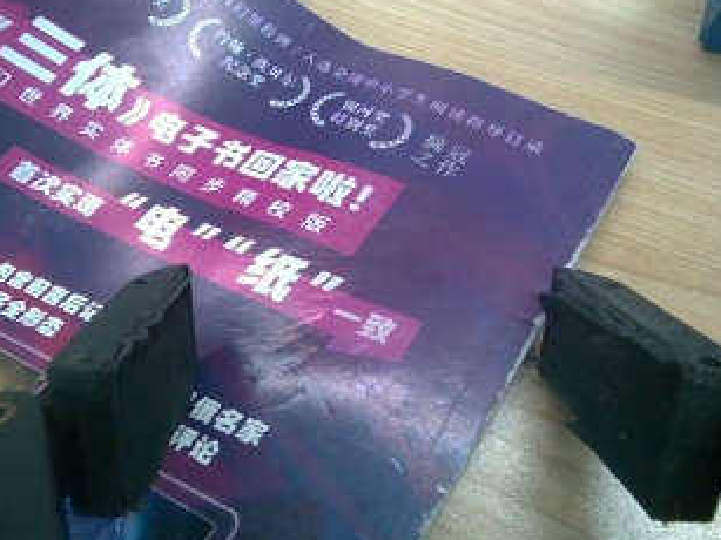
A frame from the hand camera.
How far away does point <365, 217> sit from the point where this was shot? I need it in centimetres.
12 centimetres
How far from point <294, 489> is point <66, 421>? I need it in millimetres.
42 millimetres
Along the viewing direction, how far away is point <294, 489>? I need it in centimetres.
9 centimetres
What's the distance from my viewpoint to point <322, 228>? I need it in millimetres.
117 millimetres
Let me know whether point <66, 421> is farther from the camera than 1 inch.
yep
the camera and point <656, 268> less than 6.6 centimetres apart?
nope
